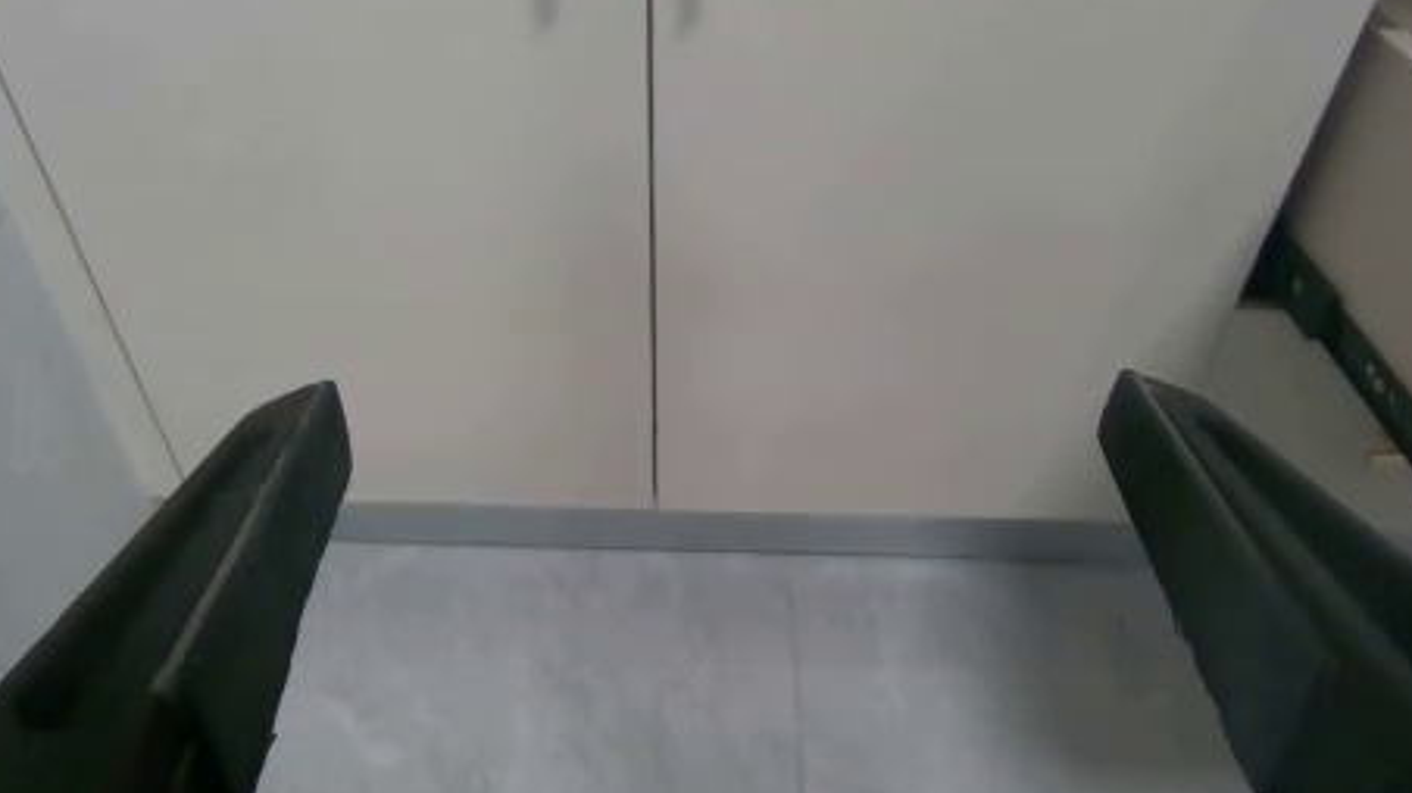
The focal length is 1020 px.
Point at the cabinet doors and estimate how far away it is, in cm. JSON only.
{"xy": [629, 167], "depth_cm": 68.6}
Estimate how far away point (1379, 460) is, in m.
0.81
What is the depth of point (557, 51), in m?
0.63
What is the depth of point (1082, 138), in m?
0.66
